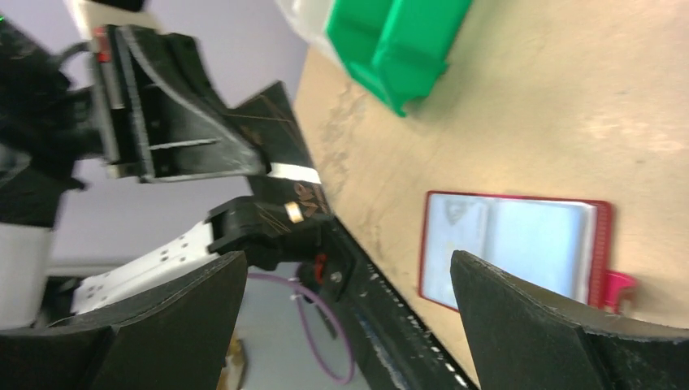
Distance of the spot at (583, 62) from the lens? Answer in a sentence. Seen from the camera, the spot at (583, 62) lies at a depth of 23.1 cm.
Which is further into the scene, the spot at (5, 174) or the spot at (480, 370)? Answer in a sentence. Of the pair the spot at (5, 174) and the spot at (480, 370), the one farther out is the spot at (5, 174).
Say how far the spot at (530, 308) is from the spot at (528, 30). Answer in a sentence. The spot at (528, 30) lies at a distance from the spot at (530, 308) of about 25.7 cm.
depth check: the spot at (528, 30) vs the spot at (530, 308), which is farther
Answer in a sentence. Looking at the spot at (528, 30) and the spot at (530, 308), the one further back is the spot at (528, 30).
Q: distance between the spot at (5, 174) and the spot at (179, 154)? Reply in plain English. Straight-line distance, the spot at (5, 174) to the spot at (179, 154): 14.7 cm.
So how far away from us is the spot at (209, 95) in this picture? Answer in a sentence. The depth at the spot at (209, 95) is 23.7 cm.
